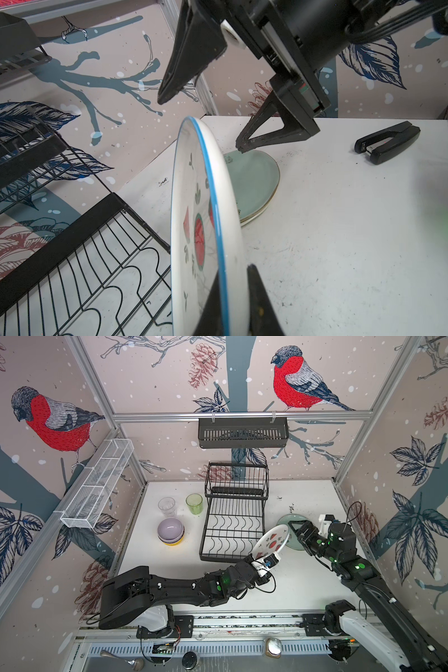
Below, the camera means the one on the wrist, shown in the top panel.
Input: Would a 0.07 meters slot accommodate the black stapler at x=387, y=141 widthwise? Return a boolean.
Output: true
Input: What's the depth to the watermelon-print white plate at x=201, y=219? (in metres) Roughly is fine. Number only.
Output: 0.16
